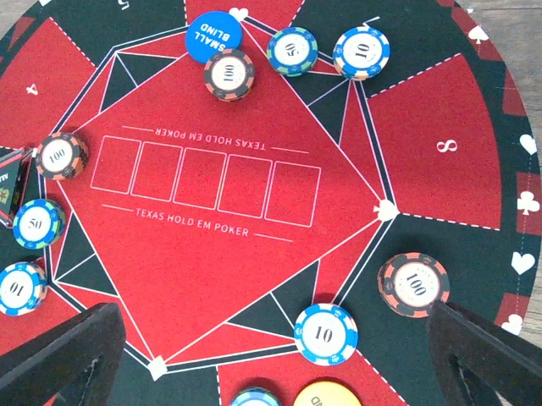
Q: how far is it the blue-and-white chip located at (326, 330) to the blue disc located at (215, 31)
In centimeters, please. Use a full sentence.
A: The distance from the blue-and-white chip located at (326, 330) to the blue disc located at (215, 31) is 25.0 cm.
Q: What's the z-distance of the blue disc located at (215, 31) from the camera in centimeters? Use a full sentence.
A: The image puts the blue disc located at (215, 31) at a depth of 27.6 cm.
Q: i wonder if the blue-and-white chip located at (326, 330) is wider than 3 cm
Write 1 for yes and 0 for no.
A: 1
